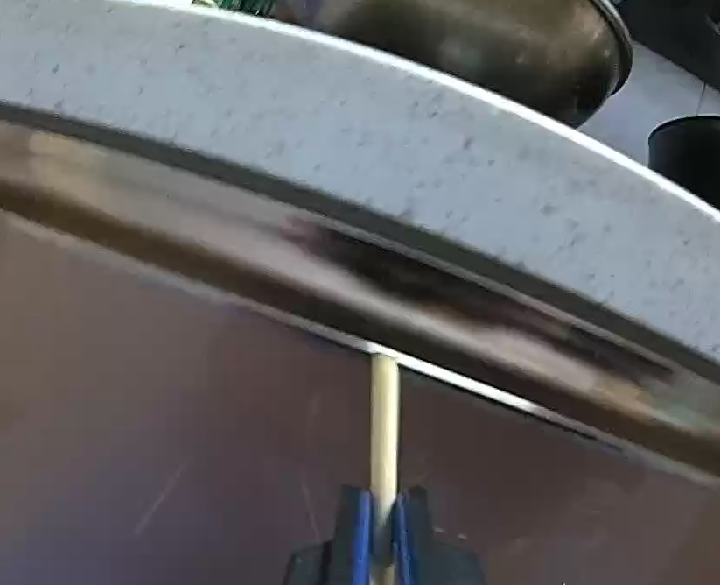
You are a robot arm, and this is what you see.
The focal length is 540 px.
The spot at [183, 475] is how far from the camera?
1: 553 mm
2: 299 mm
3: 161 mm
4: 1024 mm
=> 3
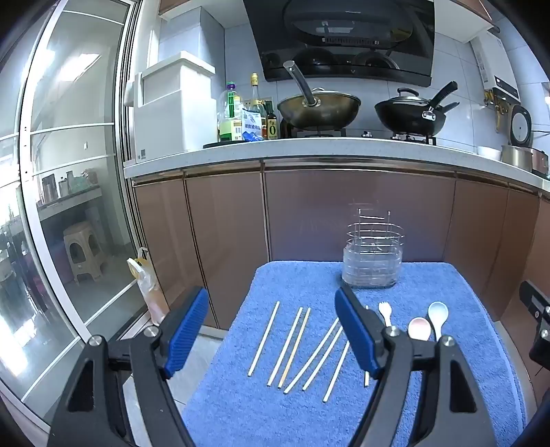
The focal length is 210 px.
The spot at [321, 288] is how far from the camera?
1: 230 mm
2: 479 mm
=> 2
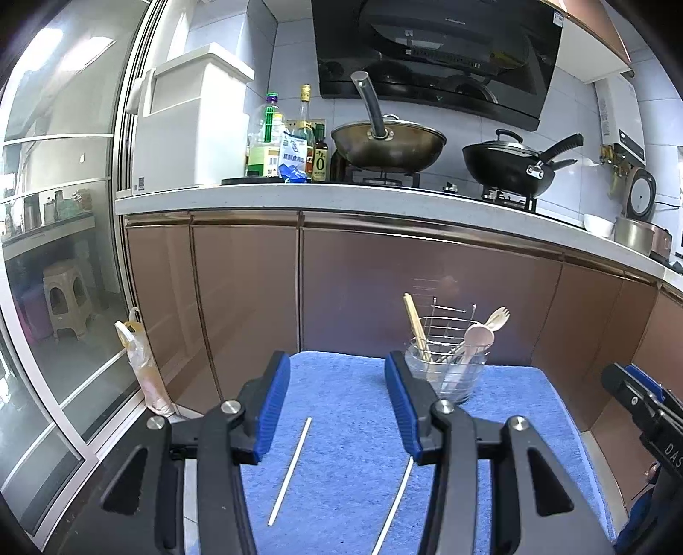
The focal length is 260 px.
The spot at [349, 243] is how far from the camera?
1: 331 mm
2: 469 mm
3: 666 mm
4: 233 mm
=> 2
